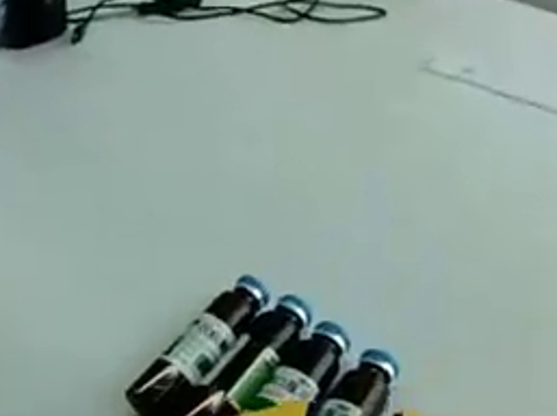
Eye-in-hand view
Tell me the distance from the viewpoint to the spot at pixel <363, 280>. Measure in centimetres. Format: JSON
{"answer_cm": 20.1}

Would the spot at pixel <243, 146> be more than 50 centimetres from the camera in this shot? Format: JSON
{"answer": false}

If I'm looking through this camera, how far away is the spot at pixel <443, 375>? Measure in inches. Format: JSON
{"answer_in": 6.3}

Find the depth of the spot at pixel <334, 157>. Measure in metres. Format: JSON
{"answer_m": 0.281}

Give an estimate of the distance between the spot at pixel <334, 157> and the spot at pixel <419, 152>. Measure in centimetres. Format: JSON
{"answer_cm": 5.8}

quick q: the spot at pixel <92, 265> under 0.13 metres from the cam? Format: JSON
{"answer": false}

